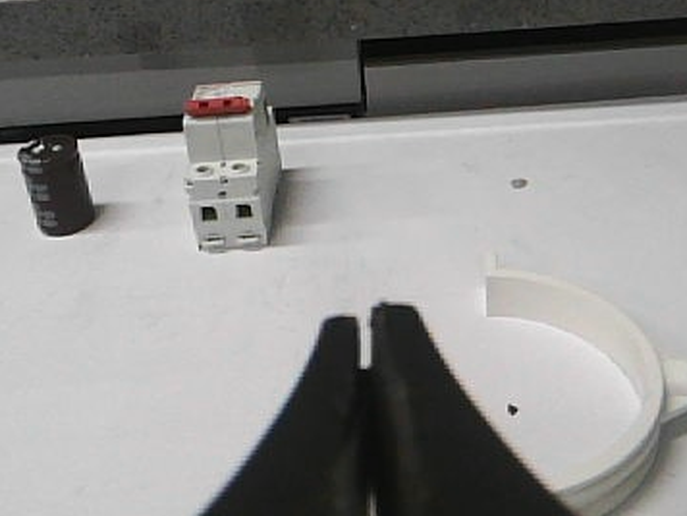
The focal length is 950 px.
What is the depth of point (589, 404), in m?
0.36
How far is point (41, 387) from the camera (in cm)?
40.0
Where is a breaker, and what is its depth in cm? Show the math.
Pixel: (226, 116)
Endpoints: (230, 84), (236, 248)
Span in pixels = √((236 - 230)² + (248 - 84)²) = 164 px
Physical span ≈ 8.3 cm
Distance from the camera = focal length · physical span / span in pixels = 950 · 8.3 / 164 = 48.1 cm
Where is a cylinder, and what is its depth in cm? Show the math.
Pixel: (51, 165)
Endpoints: (43, 138), (71, 233)
Span in pixels = √((71 - 43)² + (233 - 138)²) = 99 px
Physical span ≈ 5.2 cm
Distance from the camera = focal length · physical span / span in pixels = 950 · 5.2 / 99 = 49.9 cm
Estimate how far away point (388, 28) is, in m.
0.55
